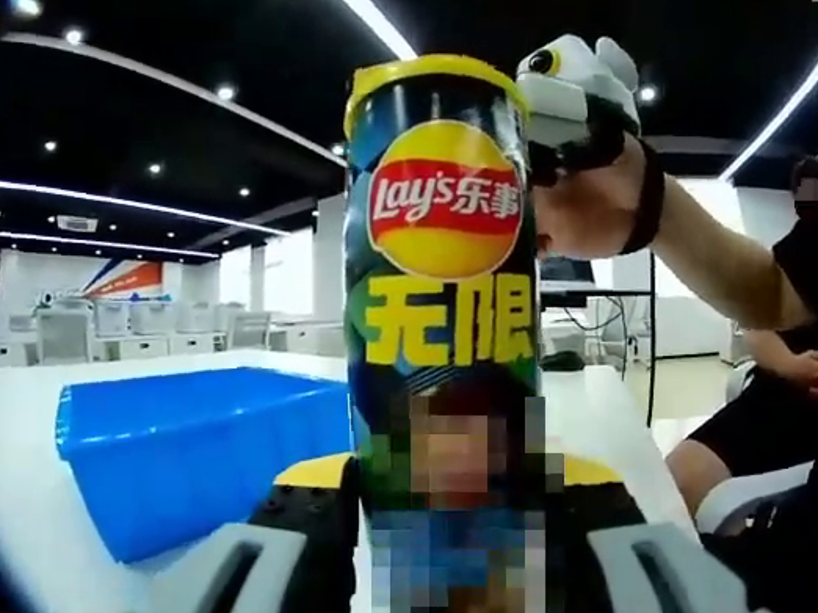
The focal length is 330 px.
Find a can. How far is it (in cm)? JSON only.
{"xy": [439, 237], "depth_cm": 8.5}
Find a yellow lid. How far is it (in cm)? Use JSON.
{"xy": [369, 80], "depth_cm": 9.2}
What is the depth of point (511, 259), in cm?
9.0
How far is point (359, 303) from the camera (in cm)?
8.9
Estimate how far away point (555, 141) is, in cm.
14.3
